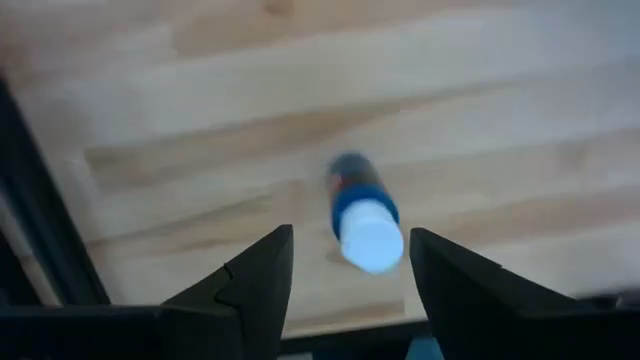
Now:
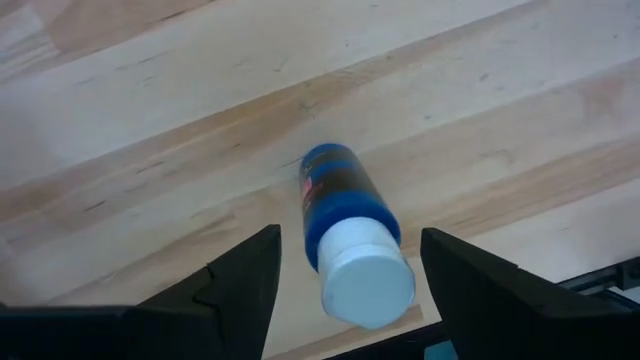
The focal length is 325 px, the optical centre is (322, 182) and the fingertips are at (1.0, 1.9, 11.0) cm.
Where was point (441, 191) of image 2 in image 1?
[434, 208]
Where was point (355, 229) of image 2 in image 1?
[368, 207]
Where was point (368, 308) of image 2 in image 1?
[369, 257]
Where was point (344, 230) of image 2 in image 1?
[360, 207]
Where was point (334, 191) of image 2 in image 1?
[355, 183]
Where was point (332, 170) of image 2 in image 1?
[355, 171]
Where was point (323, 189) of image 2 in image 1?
[346, 182]
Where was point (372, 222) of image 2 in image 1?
[380, 206]
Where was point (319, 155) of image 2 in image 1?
[345, 160]
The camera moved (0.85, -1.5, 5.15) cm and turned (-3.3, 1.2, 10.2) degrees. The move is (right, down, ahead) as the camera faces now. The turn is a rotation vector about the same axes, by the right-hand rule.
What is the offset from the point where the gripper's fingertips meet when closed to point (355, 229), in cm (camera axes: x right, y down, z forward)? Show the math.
Same point in image 1: (368, 207)
Lens distortion: small
Corrected for the turn = (368, 207) rotated by (3.3, -1.2, -10.2) degrees = (363, 180)
Shift in y = 180 - 229 = -49 px
Pixels from centre = 180 - 182 = -2 px
Depth = (focal length * move down - pixels from centre * move ahead) / shift = (325 * (-1.5) - (-2) * 5.15) / (-49) = (-487.5 - (-10.3)) / (-49) = -477.2 / (-49) = 9.7 cm
Right of the camera = (x - centre x) * depth / focal length = (355 - 322) * 9.7 / 325 = 1.0 cm
Down from the camera = (y - centre y) * depth / focal length = (229 - 182) * 9.7 / 325 = 1.4 cm
From the fingertips = (right, down, depth) - fingertips = (1.0, 1.4, 9.7) - (1.0, 1.9, 11.0) = (0.0, -0.5, -1.3) cm
Between the fingers? yes
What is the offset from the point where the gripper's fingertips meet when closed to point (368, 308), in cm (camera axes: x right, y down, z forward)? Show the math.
Same point in image 1: (369, 257)
Lens distortion: small
Corrected for the turn = (369, 257) rotated by (3.3, -1.2, -10.2) degrees = (372, 229)
Shift in y = 229 - 308 = -79 px
Pixels from centre = 229 - 182 = 47 px
Depth = (focal length * move down - pixels from centre * move ahead) / shift = (325 * (-1.5) - 47 * 5.15) / (-79) = (-487.5 - 242.05) / (-79) = -729.55 / (-79) = 9.2 cm
Right of the camera = (x - centre x) * depth / focal length = (368 - 322) * 9.2 / 325 = 1.3 cm
Down from the camera = (y - centre y) * depth / focal length = (308 - 182) * 9.2 / 325 = 3.6 cm
From the fingertips = (right, down, depth) - fingertips = (1.3, 3.6, 9.2) - (1.0, 1.9, 11.0) = (0.3, 1.7, -1.8) cm
Between the fingers? maybe
